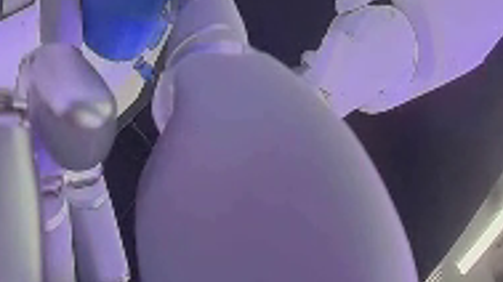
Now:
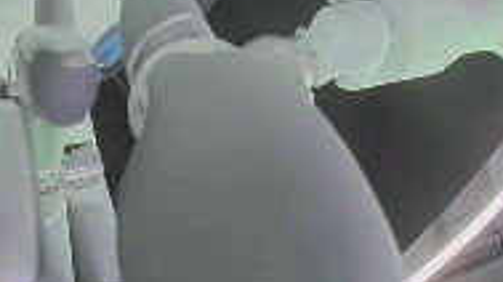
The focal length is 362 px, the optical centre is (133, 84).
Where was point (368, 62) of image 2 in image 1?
[395, 80]
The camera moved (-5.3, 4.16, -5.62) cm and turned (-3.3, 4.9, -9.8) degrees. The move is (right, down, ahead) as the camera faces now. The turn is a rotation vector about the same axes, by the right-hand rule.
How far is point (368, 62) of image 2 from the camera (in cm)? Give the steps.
Match in image 1: (395, 80)
Lens distortion: too large to triangulate
Depth ~ 36.7 cm
